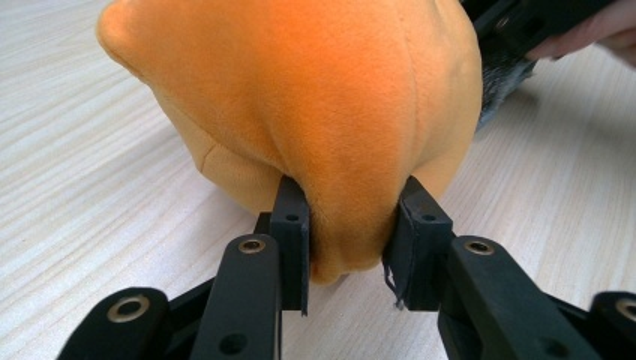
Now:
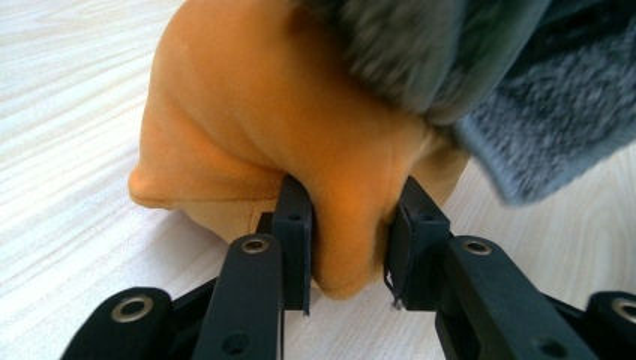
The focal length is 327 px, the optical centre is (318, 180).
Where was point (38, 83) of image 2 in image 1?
[58, 100]
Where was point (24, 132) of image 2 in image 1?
[47, 145]
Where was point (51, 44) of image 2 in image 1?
[70, 64]
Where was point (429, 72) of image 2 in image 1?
moved
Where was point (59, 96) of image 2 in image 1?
[77, 110]
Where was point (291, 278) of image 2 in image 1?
on the gripper
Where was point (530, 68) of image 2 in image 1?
moved
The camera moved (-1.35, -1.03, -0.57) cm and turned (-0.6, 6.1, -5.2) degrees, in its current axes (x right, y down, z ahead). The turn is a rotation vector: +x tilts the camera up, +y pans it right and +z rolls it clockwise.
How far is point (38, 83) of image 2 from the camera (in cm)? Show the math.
Match in image 1: (58, 100)
Lens distortion: small
With the camera's turn undone = (58, 100) rotated by (0.6, -6.1, 5.2) degrees = (4, 61)
Shift in x = 4 − 38 = -34 px
Pixels from centre = 4 − 318 = -314 px
Depth = (focal length × move right − pixels from centre × move ahead) / shift = (327 × (-1.35) − (-314) × (-0.57)) / (-34) = (-441.45 − 178.98) / (-34) = -620.43 / (-34) = 18.2 cm
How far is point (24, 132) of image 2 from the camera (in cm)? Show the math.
Match in image 1: (47, 145)
Lens distortion: small
With the camera's turn undone = (47, 145) rotated by (0.6, -6.1, 5.2) degrees = (-13, 109)
Shift in x = -13 − 24 = -37 px
Pixels from centre = -13 − 318 = -331 px
Depth = (focal length × move right − pixels from centre × move ahead) / shift = (327 × (-1.35) − (-331) × (-0.57)) / (-37) = (-441.45 − 188.67) / (-37) = -630.12 / (-37) = 17.0 cm
